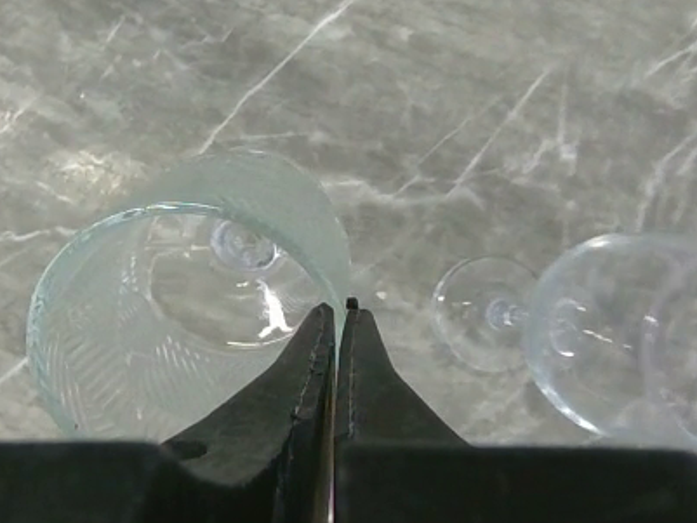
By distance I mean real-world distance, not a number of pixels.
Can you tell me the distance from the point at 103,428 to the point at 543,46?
1.130ft

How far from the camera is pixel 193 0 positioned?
367 millimetres

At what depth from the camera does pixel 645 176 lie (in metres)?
0.413

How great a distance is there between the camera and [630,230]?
16.16 inches

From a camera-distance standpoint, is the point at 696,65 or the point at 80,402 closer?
the point at 80,402

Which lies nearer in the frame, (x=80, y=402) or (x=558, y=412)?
(x=80, y=402)

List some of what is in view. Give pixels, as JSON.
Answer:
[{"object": "upright wine glass", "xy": [146, 322]}]

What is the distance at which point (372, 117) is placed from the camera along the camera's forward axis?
1.259 ft

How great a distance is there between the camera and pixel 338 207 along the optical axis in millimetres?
379

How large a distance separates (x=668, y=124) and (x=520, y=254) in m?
0.129

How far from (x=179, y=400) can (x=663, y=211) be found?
344 millimetres

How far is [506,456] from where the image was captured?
0.111 feet

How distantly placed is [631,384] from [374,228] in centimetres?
18.3

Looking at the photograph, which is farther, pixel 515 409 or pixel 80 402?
pixel 515 409

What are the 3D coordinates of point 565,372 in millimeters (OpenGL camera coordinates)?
(128, -66, -402)

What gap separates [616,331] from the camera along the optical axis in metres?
0.407

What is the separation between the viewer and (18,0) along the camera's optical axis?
1.155 ft

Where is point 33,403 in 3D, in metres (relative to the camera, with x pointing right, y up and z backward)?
(-0.160, -0.072, -0.352)
